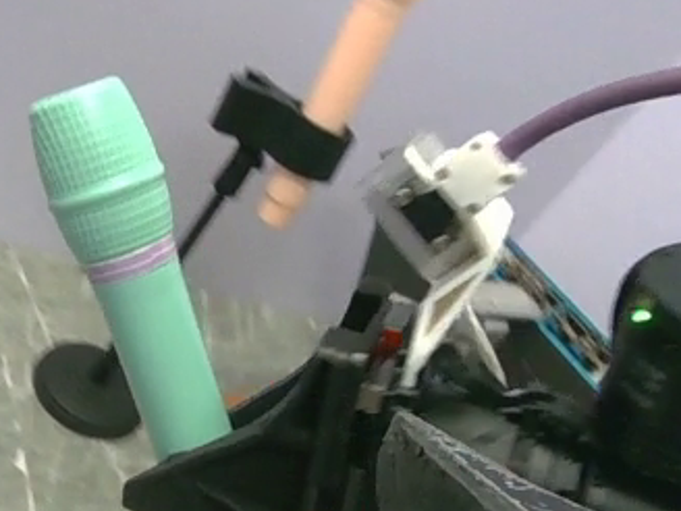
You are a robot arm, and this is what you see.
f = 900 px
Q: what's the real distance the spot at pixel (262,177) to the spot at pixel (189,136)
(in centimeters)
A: approximately 10.8 cm
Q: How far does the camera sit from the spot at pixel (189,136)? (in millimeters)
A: approximately 894 mm
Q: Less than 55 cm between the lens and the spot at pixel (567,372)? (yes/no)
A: no
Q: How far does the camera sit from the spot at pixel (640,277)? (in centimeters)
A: approximately 27.4 cm
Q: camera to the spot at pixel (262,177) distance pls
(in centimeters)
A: approximately 97.2 cm
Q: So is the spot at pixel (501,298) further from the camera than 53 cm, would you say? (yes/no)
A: yes
